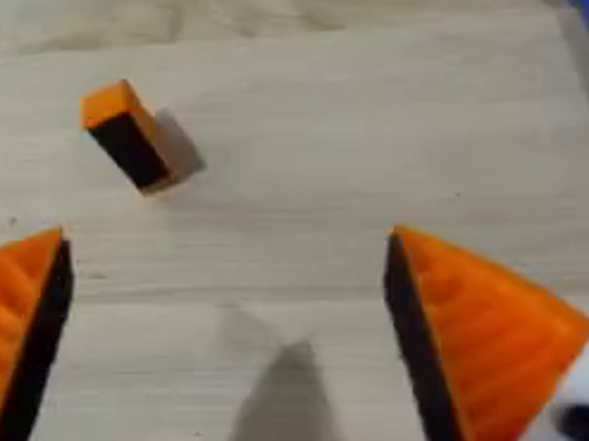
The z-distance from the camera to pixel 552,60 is 42.2 cm.
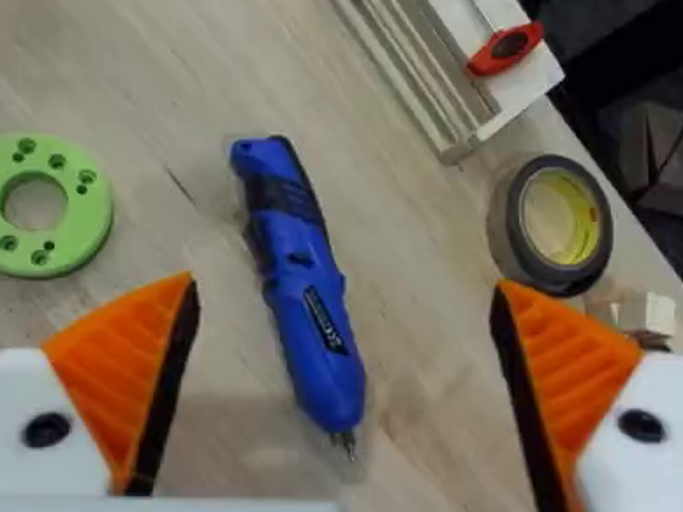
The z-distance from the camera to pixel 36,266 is 37.5 cm.
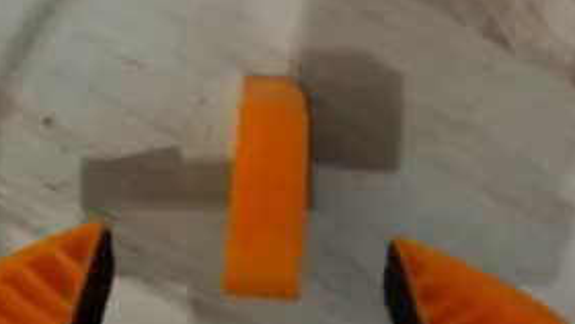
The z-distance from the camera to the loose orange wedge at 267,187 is 19.4 cm.
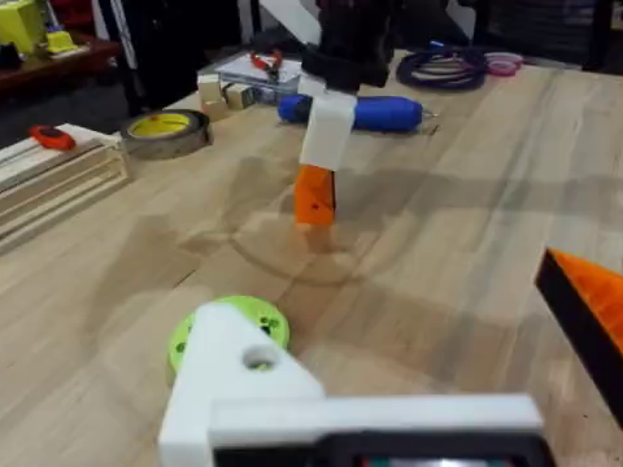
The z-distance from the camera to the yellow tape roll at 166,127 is 66.9 cm.
